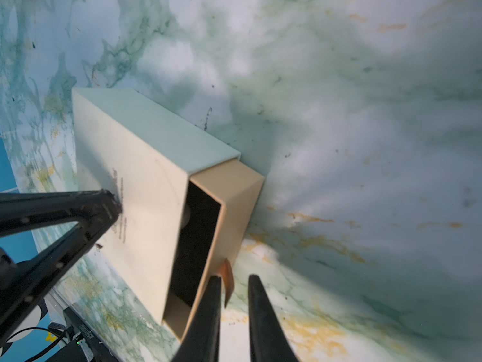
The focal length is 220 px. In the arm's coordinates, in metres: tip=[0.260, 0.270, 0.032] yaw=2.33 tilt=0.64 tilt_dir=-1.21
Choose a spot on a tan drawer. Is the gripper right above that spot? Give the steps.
Tan drawer: pixel (239, 197)
Going straight down, the gripper lands at: (235, 281)
Error right in the image ≈ 0.004 m
Error up in the image ≈ 0.040 m
Image right, in the arm's axes = (cos(yaw), sin(yaw)) = (cos(2.33), sin(2.33)) = (-0.688, 0.725)
Image up, in the arm's axes = (-sin(yaw), cos(yaw)) = (-0.725, -0.688)
Move = error right × image right + error up × image up = 0.004 × (-0.688, 0.725) + 0.040 × (-0.725, -0.688) = (-0.032, -0.025) m
Target = tip + move = (0.260, 0.270) + (-0.032, -0.025) = (0.228, 0.245) m
Distance to move = √((-0.032)² + (-0.025)²) = 0.041 m
Lined up (within 0.02 m)? 0.041 ≥ 0.02, so no
